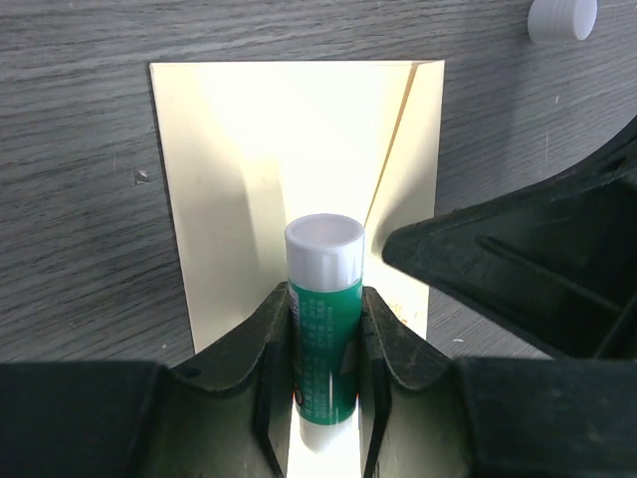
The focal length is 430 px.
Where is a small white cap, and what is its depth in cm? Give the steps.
Position in the image: (560, 22)
Opposite edges: (528, 21), (594, 21)
Size in the image = 594 − 528 = 66 px
True size ≈ 2.7 cm
Depth = focal length × true size / size in the image = 430 × 2.7 / 66 = 17.6 cm
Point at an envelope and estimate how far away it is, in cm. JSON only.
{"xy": [300, 138], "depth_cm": 13.8}
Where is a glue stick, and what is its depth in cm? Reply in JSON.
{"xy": [325, 236], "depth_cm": 10.2}
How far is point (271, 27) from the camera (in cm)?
12.2
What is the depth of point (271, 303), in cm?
12.2
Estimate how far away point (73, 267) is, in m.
0.11
